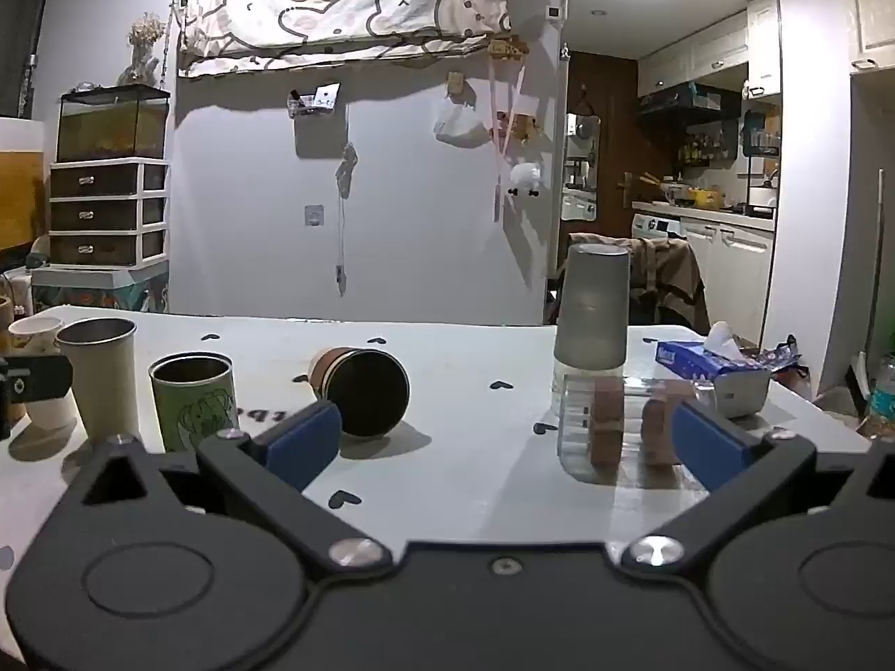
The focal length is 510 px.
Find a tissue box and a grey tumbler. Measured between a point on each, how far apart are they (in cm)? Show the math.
Tissue box: pixel (739, 382), depth: about 48.6 cm
Grey tumbler: pixel (593, 317), depth: about 47.9 cm
Offset across the image: about 17.3 cm
Depth offset = 48.6 - 47.9 = 0.7 cm
Straight-line distance = sqrt(offset across the image^2 + depth offset^2) = sqrt(17.3^2 + 0.7^2) = 17.3 cm
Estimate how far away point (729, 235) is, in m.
2.290
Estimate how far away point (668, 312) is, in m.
1.463
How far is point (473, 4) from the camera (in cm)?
122.6
